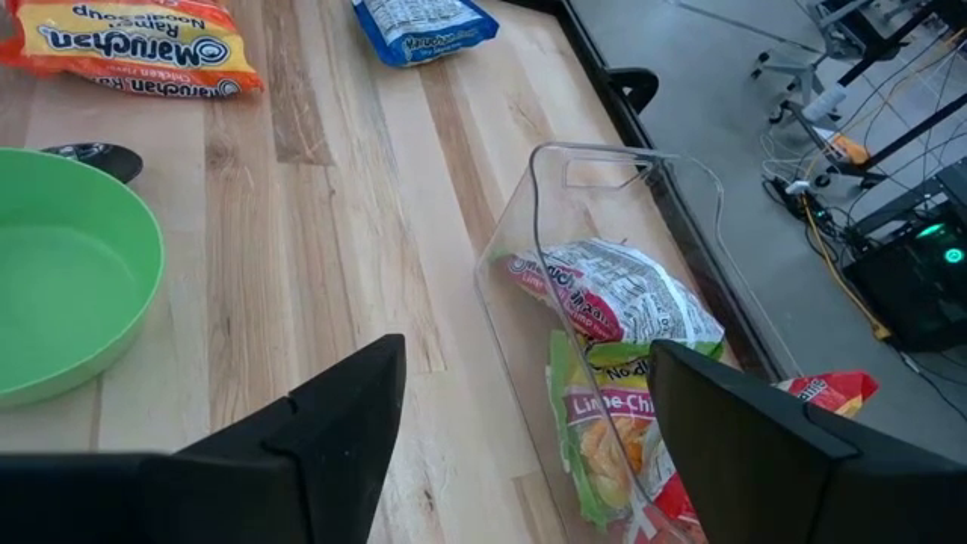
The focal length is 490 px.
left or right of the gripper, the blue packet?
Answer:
Left
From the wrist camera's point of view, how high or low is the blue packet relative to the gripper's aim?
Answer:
Up by 11 centimeters
